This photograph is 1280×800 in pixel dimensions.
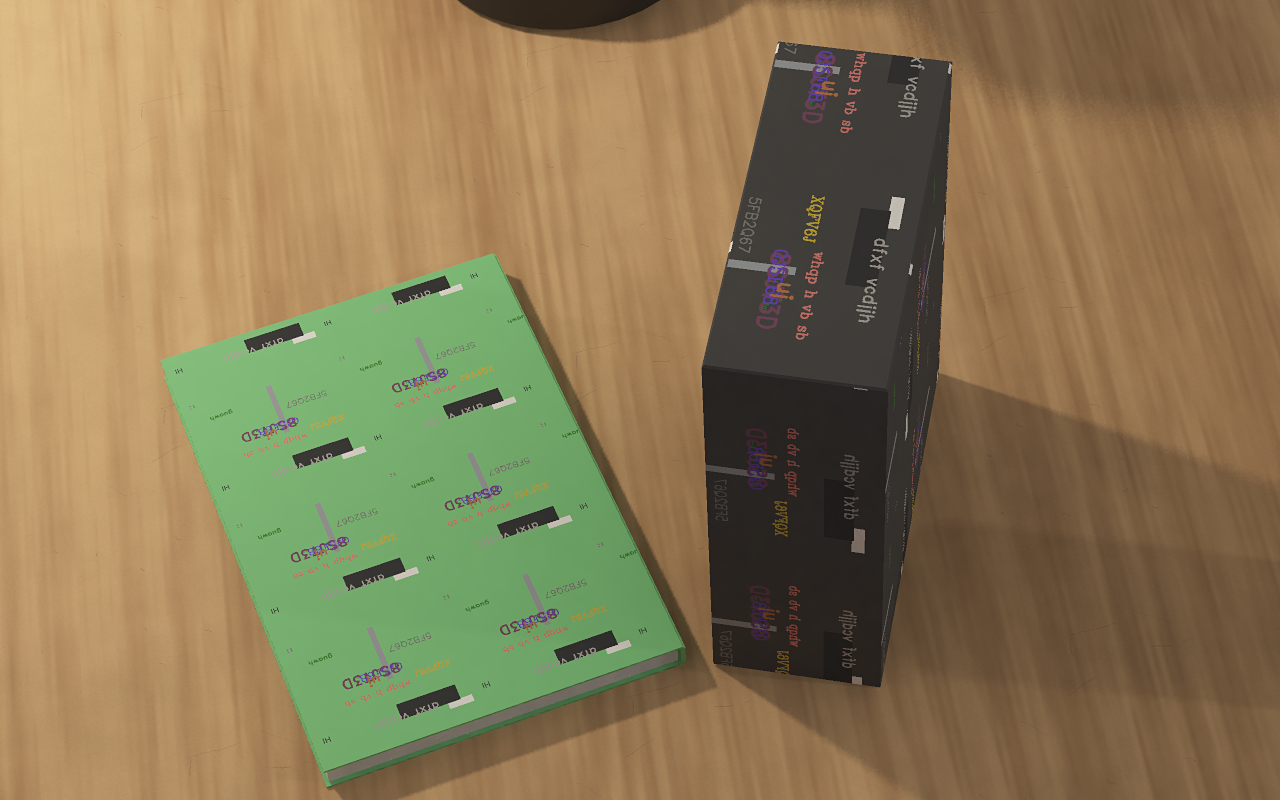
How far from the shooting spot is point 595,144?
1.566 meters

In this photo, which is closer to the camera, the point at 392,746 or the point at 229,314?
the point at 392,746

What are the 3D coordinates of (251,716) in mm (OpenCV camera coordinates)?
(-149, 121, 1394)

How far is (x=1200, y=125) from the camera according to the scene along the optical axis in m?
1.559

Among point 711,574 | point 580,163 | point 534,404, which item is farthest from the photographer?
point 580,163

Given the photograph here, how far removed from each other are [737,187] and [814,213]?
257mm

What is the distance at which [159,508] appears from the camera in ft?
4.777

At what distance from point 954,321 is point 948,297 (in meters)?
0.013

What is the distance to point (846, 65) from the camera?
133.6cm

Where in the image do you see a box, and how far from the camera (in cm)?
(825, 361), 125.2 cm

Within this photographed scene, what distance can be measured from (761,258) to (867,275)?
1.50 inches

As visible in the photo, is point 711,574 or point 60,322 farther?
point 60,322

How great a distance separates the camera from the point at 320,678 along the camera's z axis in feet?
4.557

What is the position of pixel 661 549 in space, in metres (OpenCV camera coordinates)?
(0.008, 0.059, 1.434)

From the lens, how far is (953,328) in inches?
58.93

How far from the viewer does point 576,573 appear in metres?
1.414

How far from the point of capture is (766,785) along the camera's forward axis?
4.483ft

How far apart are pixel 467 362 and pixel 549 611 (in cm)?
12.8
